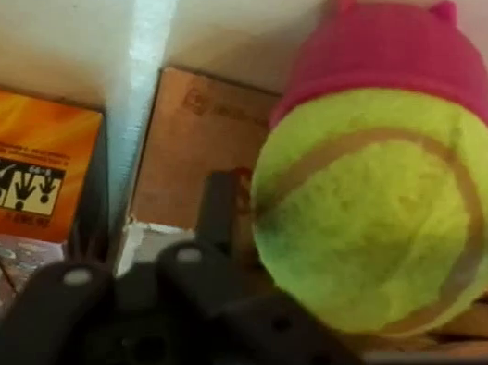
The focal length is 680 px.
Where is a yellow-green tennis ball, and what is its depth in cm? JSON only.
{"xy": [381, 215], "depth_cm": 15.2}
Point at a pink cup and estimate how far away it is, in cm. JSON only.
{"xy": [396, 47], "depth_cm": 16.7}
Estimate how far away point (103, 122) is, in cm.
25.6
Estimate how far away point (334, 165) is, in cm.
15.6
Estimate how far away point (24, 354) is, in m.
0.094
